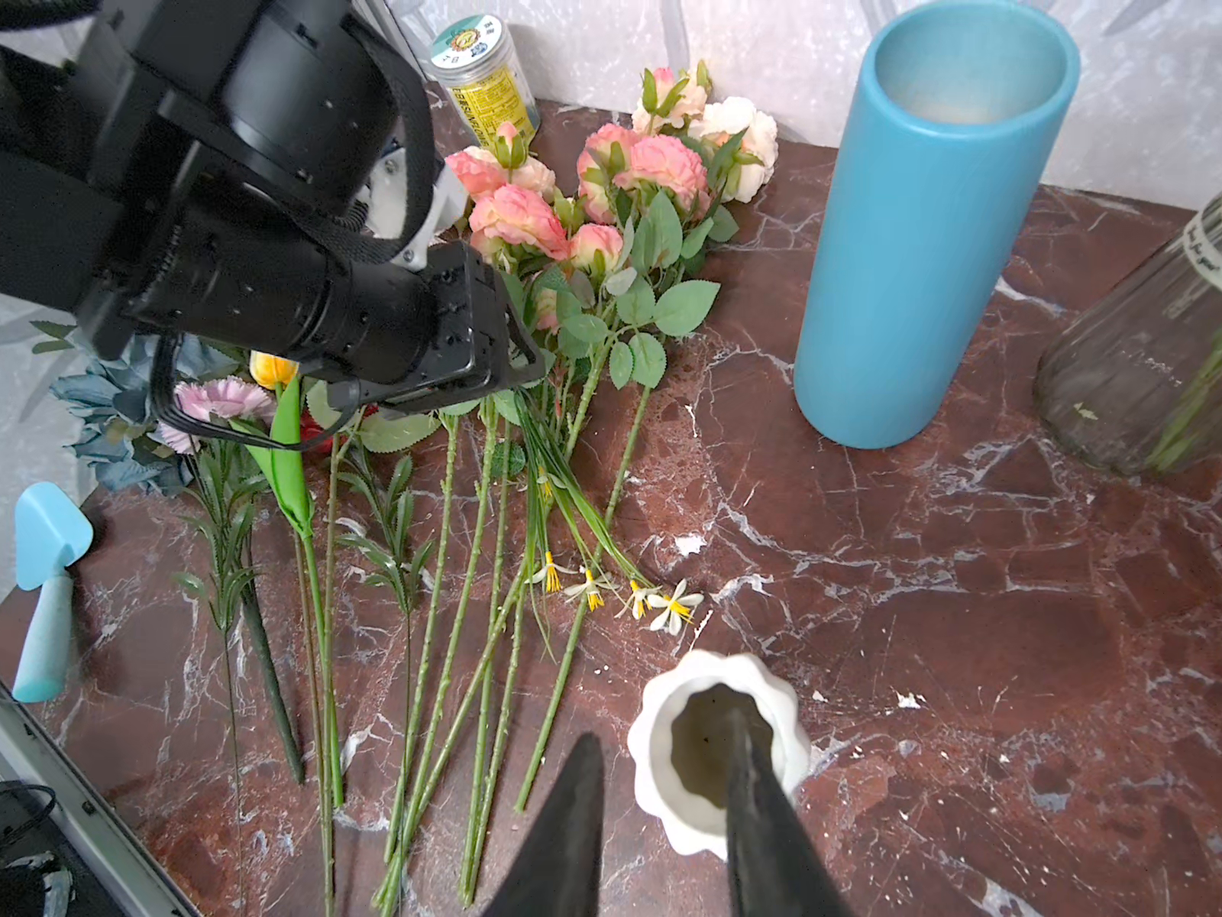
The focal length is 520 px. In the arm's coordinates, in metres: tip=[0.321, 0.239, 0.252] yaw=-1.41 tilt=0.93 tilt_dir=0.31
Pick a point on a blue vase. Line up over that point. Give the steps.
Blue vase: at (971, 68)
Going straight down, the gripper lands at: (709, 745)
Error right in the picture: about 0.118 m
Error up in the picture: about 0.229 m
Picture right, in the arm's axes = (cos(yaw), sin(yaw)) = (cos(-1.41), sin(-1.41)) = (0.160, -0.987)
Picture up, in the arm's axes = (-sin(yaw), cos(yaw)) = (0.987, 0.160)
Move = error right * picture right + error up * picture up = 0.118 * (0.160, -0.987) + 0.229 * (0.987, 0.160) = (0.245, -0.080) m
Target = tip + move = (0.321, 0.239) + (0.245, -0.080) = (0.566, 0.159) m
Length of the move = sqrt(0.245^2 + (-0.080)^2) = 0.258 m
Lined up before the move (within 0.02 m)? 0.258 >= 0.02, so no
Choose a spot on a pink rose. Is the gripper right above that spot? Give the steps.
Pink rose: at (512, 215)
Going straight down, the gripper lands at: (709, 745)
Error right in the picture: about -0.148 m
Error up in the picture: about 0.333 m
Picture right, in the arm's axes = (cos(yaw), sin(yaw)) = (cos(-1.41), sin(-1.41)) = (0.160, -0.987)
Picture up, in the arm's axes = (-sin(yaw), cos(yaw)) = (0.987, 0.160)
Move = error right * picture right + error up * picture up = -0.148 * (0.160, -0.987) + 0.333 * (0.987, 0.160) = (0.305, 0.199) m
Target = tip + move = (0.321, 0.239) + (0.305, 0.199) = (0.626, 0.438) m
Length of the move = sqrt(0.305^2 + 0.199^2) = 0.364 m
Lined up (within 0.02 m)? 0.364 >= 0.02, so no
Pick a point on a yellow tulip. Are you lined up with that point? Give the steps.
Yellow tulip: at (273, 374)
Going straight down, the gripper lands at: (709, 745)
Error right in the picture: about -0.341 m
Error up in the picture: about 0.234 m
Picture right, in the arm's axes = (cos(yaw), sin(yaw)) = (cos(-1.41), sin(-1.41)) = (0.160, -0.987)
Picture up, in the arm's axes = (-sin(yaw), cos(yaw)) = (0.987, 0.160)
Move = error right * picture right + error up * picture up = -0.341 * (0.160, -0.987) + 0.234 * (0.987, 0.160) = (0.176, 0.374) m
Target = tip + move = (0.321, 0.239) + (0.176, 0.374) = (0.497, 0.613) m
Length of the move = sqrt(0.176^2 + 0.374^2) = 0.413 m
Lined up (within 0.02 m)? 0.413 >= 0.02, so no
